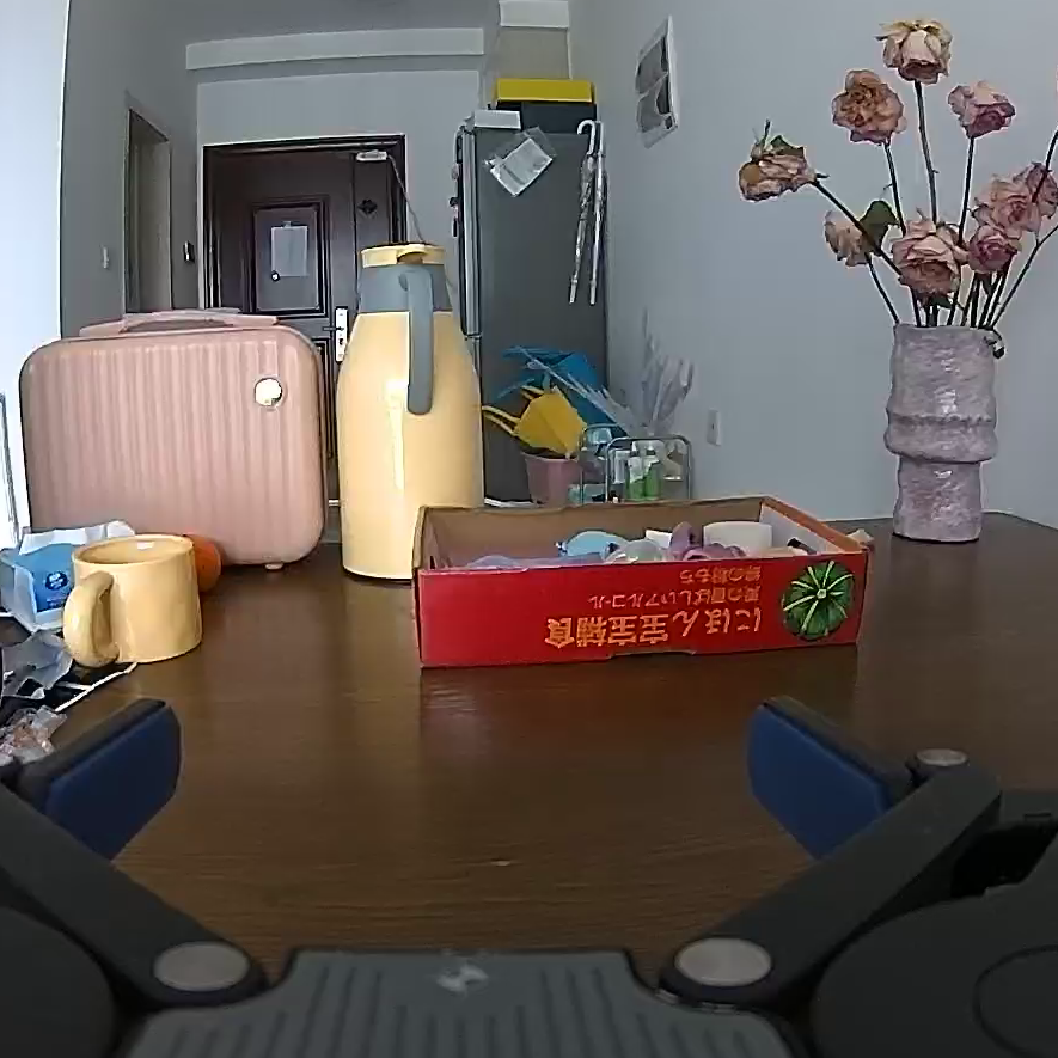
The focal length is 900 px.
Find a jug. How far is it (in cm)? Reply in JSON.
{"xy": [409, 384], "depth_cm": 77.5}
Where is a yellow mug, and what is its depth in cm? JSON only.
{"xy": [136, 594], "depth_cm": 60.4}
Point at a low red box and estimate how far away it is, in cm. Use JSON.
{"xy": [495, 616], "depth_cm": 59.6}
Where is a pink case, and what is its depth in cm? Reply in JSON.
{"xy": [150, 427], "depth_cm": 81.7}
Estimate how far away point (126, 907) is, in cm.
6.4
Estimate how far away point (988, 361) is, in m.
0.858
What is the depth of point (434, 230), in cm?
501.7
